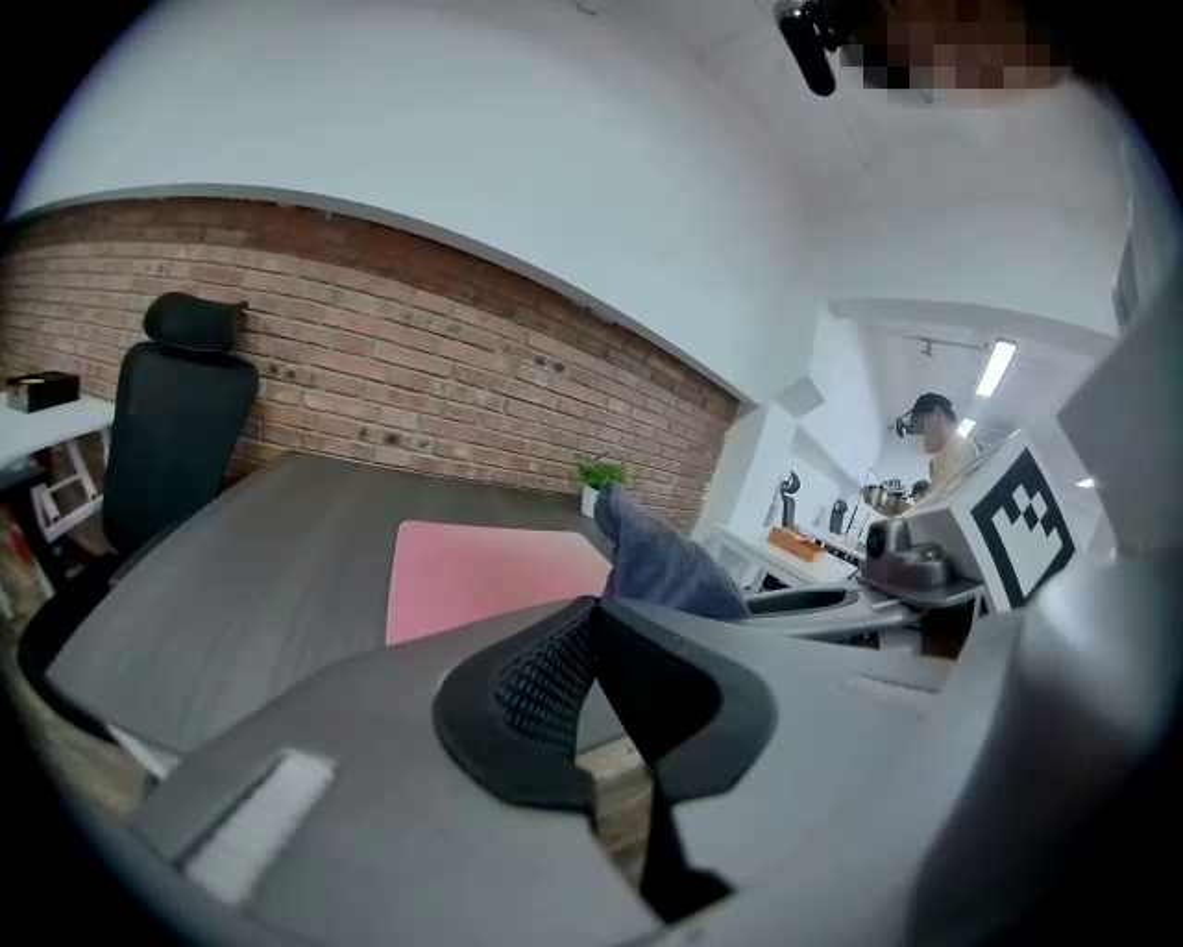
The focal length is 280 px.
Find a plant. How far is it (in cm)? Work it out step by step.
Location: (594, 472)
Endpoints: (577, 472), (625, 472)
Apparent size = 625 - 577 = 48 px
Actual size: about 16.0 cm
Depth = focal length * actual size / apparent size = 280 * 16.0 / 48 = 93.3 cm
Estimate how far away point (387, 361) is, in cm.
66.7
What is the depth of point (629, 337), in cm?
102.9
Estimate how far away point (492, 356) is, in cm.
81.3
